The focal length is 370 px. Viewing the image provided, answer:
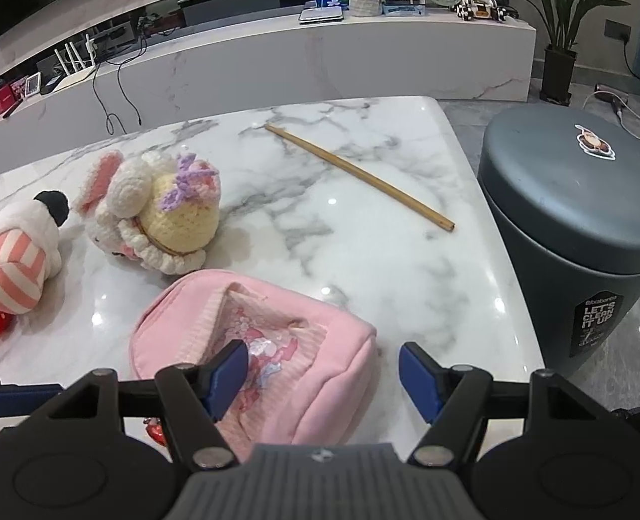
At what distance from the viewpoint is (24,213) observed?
0.23 meters

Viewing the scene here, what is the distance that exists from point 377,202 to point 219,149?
0.578 ft

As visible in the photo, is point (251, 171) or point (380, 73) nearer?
point (251, 171)

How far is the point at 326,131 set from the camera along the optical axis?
0.35 meters

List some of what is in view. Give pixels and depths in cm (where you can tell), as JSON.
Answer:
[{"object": "grey bin", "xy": [582, 228], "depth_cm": 24.9}, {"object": "pink pouch", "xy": [251, 348]}]

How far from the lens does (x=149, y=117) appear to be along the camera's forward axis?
4.176 ft

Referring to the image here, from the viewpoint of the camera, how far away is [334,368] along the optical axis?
0.13 meters

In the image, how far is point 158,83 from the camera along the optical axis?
1.17 meters

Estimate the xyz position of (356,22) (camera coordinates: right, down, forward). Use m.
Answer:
(0.113, -0.758, 1.029)

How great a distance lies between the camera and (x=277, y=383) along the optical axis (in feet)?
0.43

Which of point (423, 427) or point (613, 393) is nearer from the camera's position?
point (423, 427)

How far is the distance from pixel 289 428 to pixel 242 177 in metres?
0.24

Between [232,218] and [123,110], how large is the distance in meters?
1.31

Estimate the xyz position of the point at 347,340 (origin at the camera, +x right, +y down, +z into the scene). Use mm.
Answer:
(10, 29, 137)

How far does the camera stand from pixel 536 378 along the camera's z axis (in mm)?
81

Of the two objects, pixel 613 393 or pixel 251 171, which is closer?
pixel 251 171

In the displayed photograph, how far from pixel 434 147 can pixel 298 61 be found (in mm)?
1014

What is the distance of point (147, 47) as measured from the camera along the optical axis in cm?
122.6
